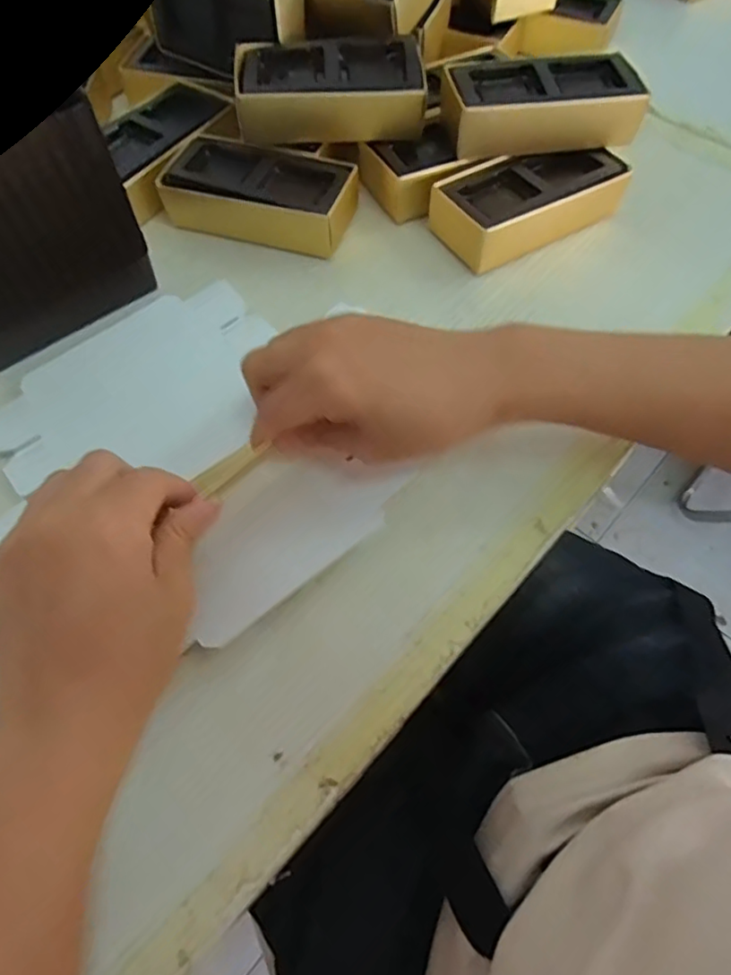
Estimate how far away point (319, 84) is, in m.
0.354
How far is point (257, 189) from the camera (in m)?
0.357
